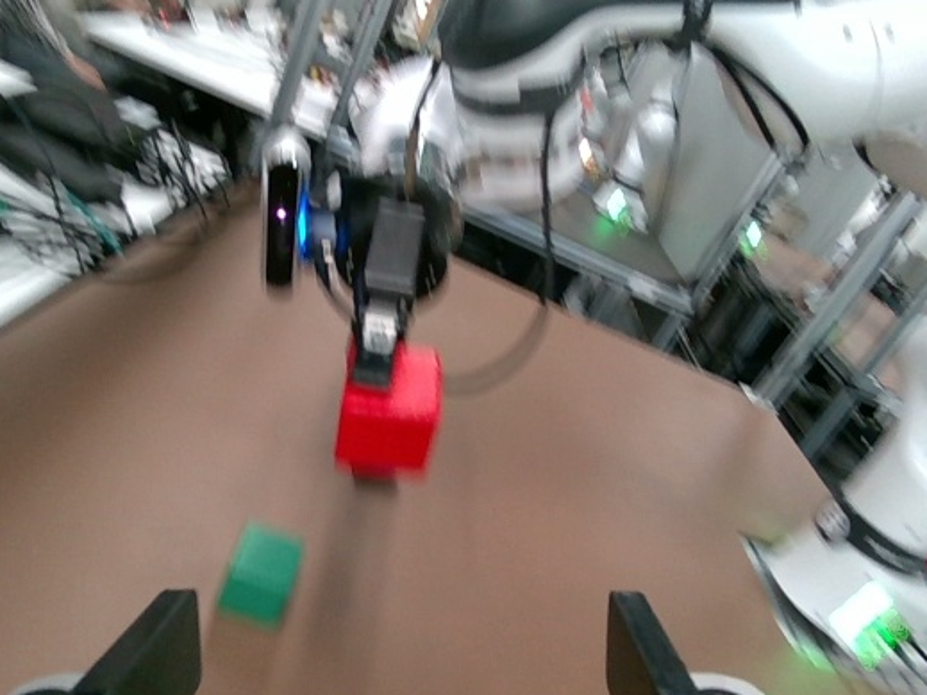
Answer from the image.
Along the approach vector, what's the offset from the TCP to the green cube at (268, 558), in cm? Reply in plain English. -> Around 36.0 cm forward.
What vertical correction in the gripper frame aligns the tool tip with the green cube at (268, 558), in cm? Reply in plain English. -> Shift 13.6 cm down.
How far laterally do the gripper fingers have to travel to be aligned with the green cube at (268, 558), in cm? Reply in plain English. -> From here, 13.1 cm to the left.
